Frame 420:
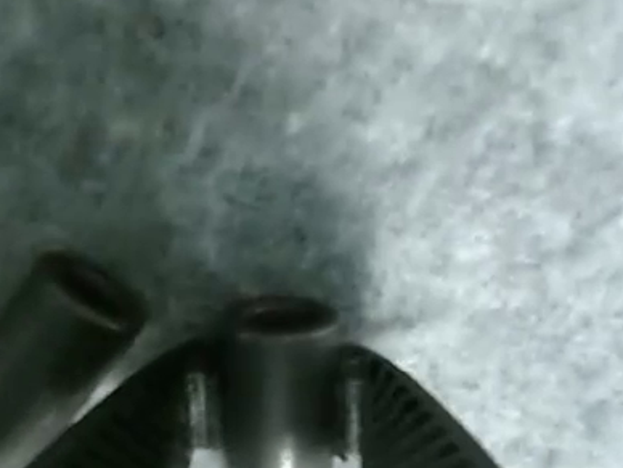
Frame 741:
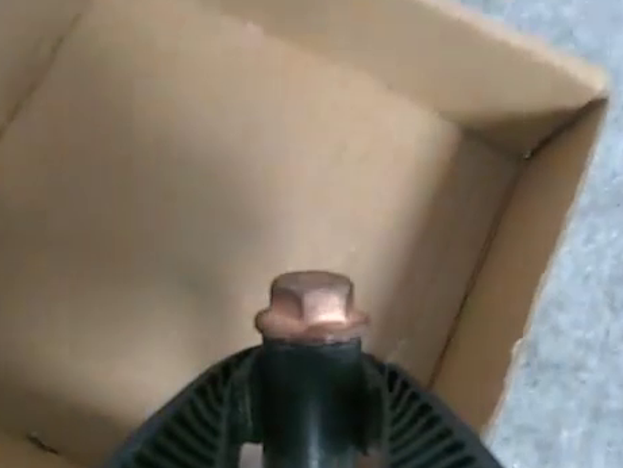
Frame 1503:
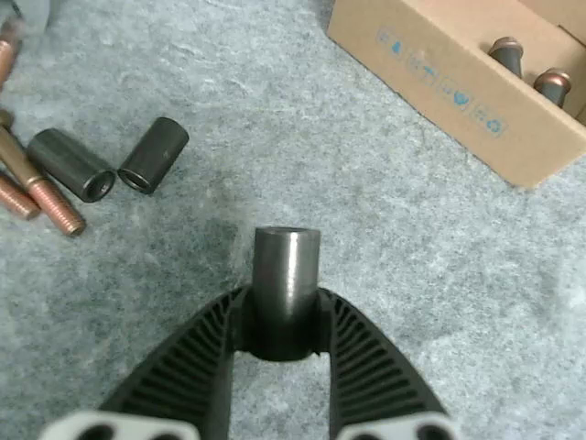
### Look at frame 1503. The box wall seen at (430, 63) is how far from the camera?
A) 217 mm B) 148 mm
A

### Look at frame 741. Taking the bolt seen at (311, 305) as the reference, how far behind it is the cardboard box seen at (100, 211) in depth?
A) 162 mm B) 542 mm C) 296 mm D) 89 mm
D

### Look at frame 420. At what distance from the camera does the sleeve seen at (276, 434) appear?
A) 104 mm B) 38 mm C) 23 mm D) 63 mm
A

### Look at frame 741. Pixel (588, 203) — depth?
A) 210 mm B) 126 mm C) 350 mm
A

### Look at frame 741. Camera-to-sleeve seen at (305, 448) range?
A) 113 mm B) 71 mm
A

